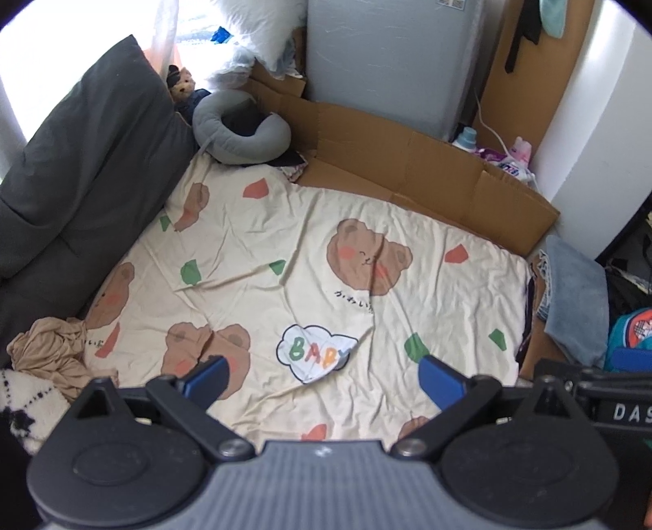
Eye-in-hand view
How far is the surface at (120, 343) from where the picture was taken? The camera is 58.8 cm from the surface at (120, 343).
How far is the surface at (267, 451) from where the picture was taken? The camera is 6.0 cm from the surface at (267, 451).
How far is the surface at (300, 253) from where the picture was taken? The camera is 73.9 cm from the surface at (300, 253).
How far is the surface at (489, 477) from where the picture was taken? The camera is 4.6 cm from the surface at (489, 477).
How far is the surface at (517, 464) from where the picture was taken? The camera is 4.7 cm from the surface at (517, 464).
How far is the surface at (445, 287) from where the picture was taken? The camera is 70.4 cm from the surface at (445, 287).
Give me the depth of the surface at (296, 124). I'd say 89.0 cm.
